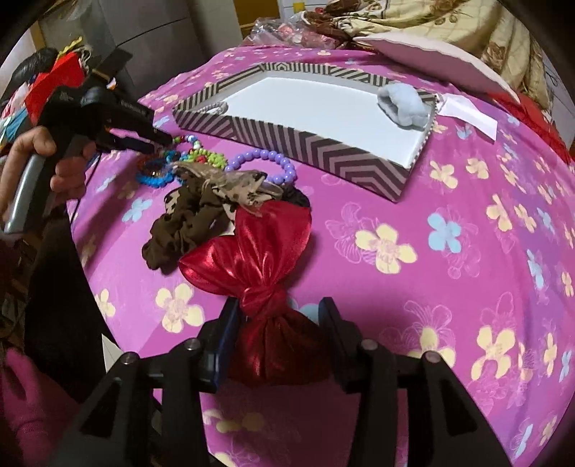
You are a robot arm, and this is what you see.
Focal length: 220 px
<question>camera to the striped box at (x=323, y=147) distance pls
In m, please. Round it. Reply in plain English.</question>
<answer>The camera sees the striped box at (x=323, y=147) at a depth of 0.16 m.</answer>
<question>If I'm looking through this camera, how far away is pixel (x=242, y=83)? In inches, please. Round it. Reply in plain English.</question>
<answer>The depth of pixel (x=242, y=83) is 13 in.</answer>
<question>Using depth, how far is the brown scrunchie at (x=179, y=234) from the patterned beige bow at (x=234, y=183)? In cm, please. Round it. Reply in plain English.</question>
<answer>In the real scene, the brown scrunchie at (x=179, y=234) and the patterned beige bow at (x=234, y=183) are separated by 5 cm, point to point.</answer>
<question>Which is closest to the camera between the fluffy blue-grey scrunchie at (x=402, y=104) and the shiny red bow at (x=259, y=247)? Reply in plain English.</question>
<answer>Looking at the fluffy blue-grey scrunchie at (x=402, y=104) and the shiny red bow at (x=259, y=247), what sits nearer the lens is the shiny red bow.</answer>
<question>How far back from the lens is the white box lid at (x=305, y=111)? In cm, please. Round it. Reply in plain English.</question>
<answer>The white box lid at (x=305, y=111) appears at a camera distance of 25 cm.</answer>
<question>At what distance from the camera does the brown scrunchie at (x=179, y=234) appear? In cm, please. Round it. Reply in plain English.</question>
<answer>The brown scrunchie at (x=179, y=234) has a depth from the camera of 15 cm.</answer>
